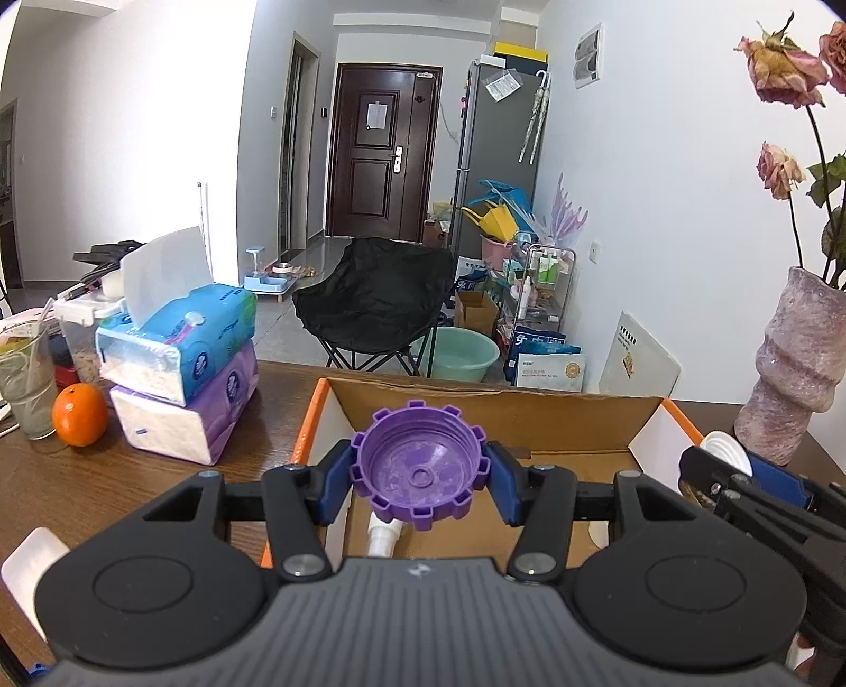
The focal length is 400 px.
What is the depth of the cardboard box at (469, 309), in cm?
218.6
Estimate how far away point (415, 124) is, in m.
3.894
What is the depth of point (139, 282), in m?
0.245
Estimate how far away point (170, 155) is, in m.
2.036
